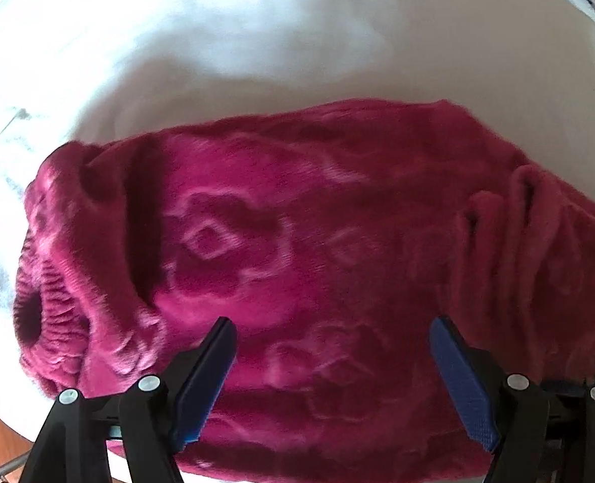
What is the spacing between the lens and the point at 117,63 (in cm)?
24.0

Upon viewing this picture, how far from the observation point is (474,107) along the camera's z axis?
0.233 meters

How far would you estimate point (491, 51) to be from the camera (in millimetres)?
231

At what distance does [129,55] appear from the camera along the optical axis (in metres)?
0.240

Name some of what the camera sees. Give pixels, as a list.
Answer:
- white bed [237, 31]
- magenta fleece pants [317, 258]

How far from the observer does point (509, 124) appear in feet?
0.756

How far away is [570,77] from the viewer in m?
0.232
